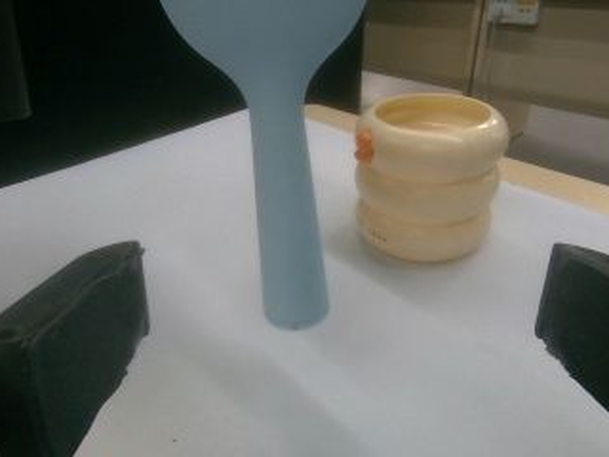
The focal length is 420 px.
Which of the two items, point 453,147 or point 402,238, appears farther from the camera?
point 402,238

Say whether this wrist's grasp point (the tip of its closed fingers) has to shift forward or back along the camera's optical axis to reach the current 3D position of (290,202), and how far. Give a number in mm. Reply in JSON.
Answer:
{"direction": "forward", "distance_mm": 60}

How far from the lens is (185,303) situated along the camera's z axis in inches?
11.29

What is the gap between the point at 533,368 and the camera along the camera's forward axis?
22.7cm

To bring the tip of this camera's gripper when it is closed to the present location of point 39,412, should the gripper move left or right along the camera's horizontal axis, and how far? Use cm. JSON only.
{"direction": "left", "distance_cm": 4.5}

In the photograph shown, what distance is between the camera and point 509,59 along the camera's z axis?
145.1cm

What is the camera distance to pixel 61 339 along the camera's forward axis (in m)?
0.061

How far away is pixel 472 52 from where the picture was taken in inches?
57.84

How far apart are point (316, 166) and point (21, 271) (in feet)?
0.946

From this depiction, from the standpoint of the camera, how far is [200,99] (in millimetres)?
692

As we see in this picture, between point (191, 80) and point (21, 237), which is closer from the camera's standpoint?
point (21, 237)

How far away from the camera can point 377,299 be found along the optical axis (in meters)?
0.278

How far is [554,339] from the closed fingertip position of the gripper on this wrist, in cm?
5.4

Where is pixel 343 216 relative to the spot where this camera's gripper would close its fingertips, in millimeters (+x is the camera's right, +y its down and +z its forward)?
(26, -17, 254)

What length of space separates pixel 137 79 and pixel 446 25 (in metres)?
1.267

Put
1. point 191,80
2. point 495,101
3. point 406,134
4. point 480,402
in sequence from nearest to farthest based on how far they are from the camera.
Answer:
point 480,402
point 406,134
point 191,80
point 495,101

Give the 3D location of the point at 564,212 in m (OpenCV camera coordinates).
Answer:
(0.219, -0.014, 0.348)

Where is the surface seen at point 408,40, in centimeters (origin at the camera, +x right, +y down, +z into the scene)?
(40.6, -73.4, 161.5)

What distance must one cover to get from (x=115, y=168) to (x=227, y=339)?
1.023 feet

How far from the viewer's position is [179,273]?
31.5 cm

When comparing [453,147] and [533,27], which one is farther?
[533,27]

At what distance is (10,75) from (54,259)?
21.2cm

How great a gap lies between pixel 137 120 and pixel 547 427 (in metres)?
0.635

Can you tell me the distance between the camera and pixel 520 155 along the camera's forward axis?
1.919 metres

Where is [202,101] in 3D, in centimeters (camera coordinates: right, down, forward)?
(-17.1, -21.3, 69.4)

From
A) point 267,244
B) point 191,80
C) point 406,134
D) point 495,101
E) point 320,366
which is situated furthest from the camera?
point 495,101

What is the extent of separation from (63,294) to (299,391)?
0.592ft
